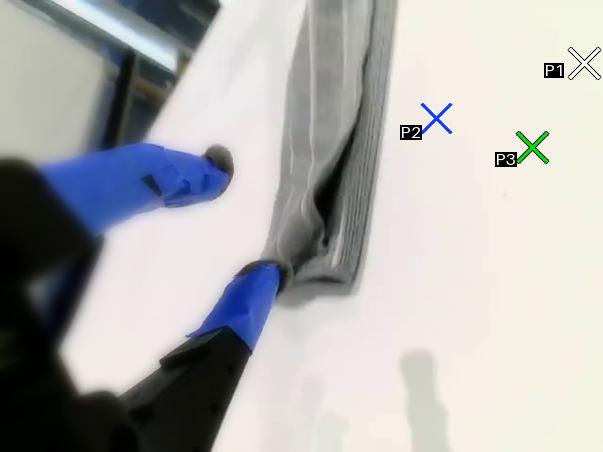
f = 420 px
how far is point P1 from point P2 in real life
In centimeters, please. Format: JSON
{"value_cm": 6.3}
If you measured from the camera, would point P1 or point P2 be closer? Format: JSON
{"value": "point P1"}
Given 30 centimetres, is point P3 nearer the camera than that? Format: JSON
{"value": true}
